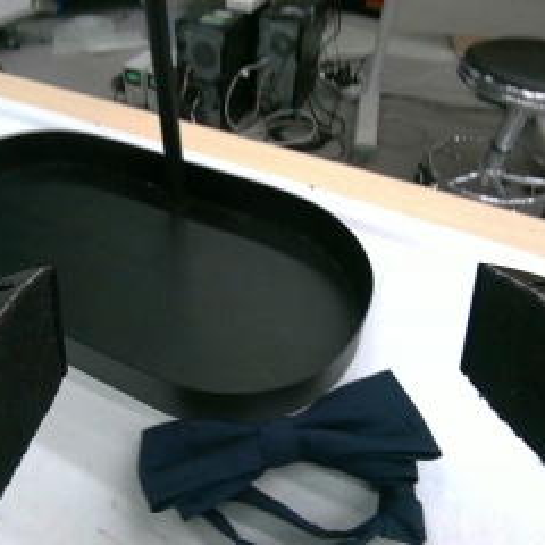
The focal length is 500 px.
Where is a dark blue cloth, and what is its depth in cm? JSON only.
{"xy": [359, 434], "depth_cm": 20.0}
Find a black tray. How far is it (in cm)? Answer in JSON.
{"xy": [216, 289], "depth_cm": 29.3}
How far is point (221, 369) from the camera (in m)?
0.253
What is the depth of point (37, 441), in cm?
22.6
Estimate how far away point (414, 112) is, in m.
1.799
